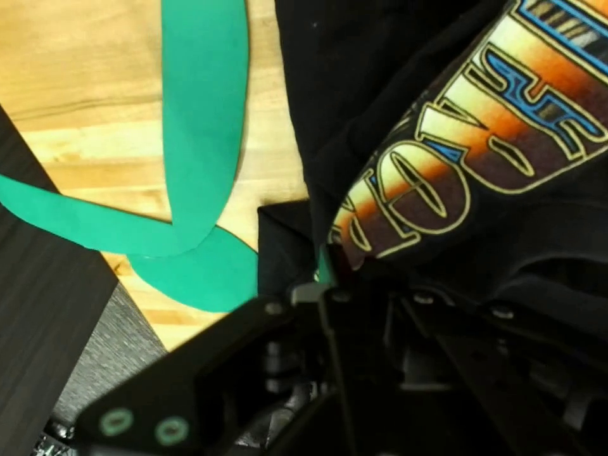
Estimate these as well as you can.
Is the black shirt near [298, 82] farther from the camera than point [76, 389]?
nope
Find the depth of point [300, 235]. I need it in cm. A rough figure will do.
around 31 cm
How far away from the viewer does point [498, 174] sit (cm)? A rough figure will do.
around 15 cm
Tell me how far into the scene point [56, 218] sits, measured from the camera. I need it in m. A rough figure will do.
around 0.37 m
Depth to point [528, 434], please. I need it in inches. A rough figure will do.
around 3 in
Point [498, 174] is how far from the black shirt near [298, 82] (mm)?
around 114 mm
